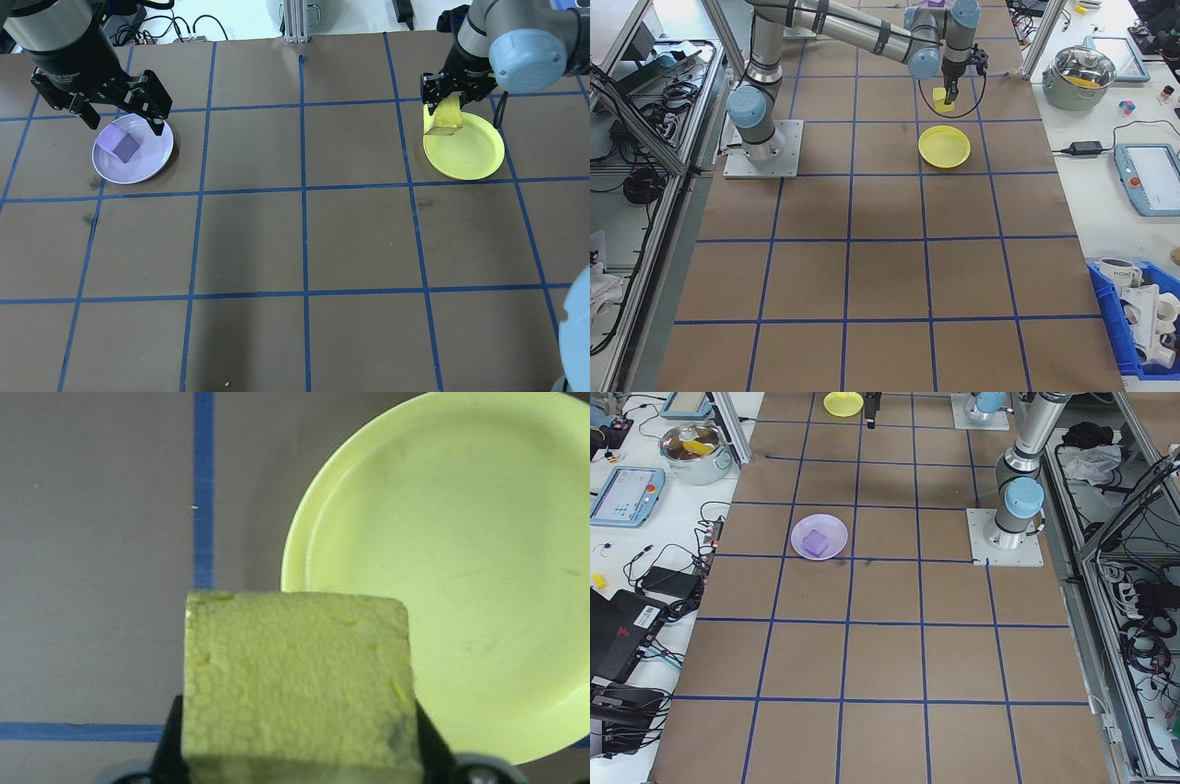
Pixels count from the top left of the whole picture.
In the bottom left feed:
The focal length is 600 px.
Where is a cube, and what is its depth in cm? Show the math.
Pixel: (296, 678)
Edges: (182, 702), (415, 702)
Span in the image = 415 − 182 = 233 px
True span ≈ 5.2 cm
Depth = focal length × true span ÷ span in the image = 600 × 5.2 ÷ 233 = 13.4 cm
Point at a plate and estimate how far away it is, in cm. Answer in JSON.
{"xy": [477, 569], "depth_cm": 29.5}
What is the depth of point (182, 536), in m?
0.301
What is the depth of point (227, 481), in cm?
29.7
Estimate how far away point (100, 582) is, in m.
0.306
